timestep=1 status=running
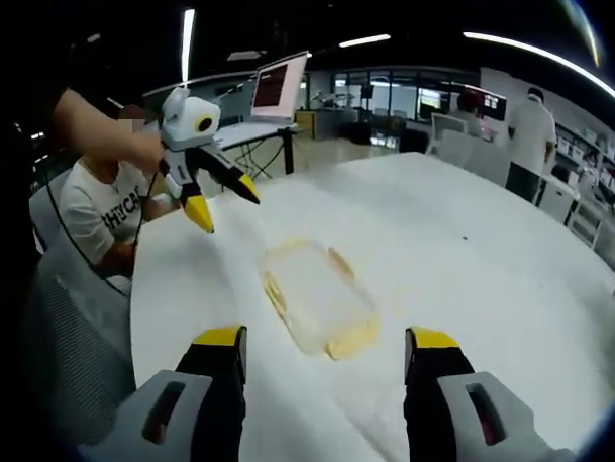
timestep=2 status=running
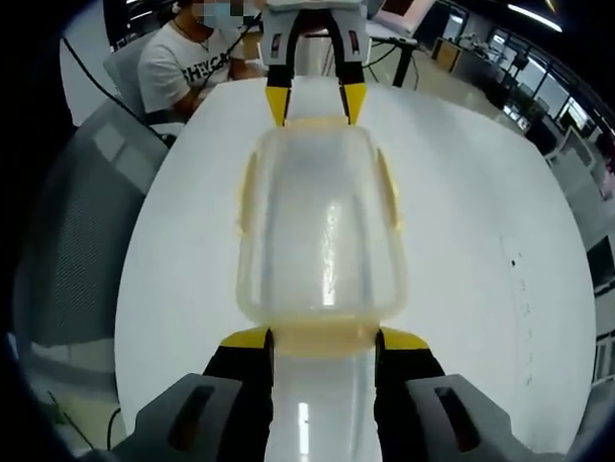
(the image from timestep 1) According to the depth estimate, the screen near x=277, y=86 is 23.7 inches from the camera.
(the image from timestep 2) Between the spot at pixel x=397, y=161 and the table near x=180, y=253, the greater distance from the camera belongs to the spot at pixel x=397, y=161.
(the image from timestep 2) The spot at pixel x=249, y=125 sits 13.4 inches from the camera.
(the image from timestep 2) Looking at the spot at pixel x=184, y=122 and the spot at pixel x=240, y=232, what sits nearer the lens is the spot at pixel x=240, y=232.
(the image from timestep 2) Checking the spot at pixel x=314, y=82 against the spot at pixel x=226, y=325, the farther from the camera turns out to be the spot at pixel x=314, y=82.
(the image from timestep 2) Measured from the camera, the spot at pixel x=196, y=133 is 13.4 inches away.
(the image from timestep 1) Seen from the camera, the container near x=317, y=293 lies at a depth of 10.6 inches.
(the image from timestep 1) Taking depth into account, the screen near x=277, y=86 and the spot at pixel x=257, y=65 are 217.6 inches apart.
